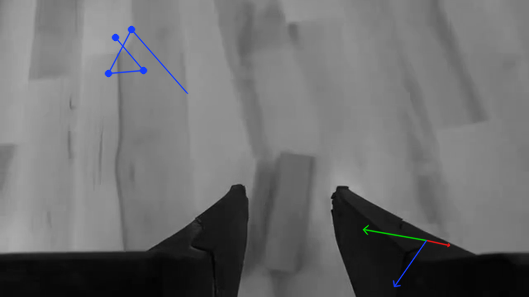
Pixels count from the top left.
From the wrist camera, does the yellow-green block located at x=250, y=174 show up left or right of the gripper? left
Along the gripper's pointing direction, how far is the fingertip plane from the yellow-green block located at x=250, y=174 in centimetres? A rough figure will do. 6 cm
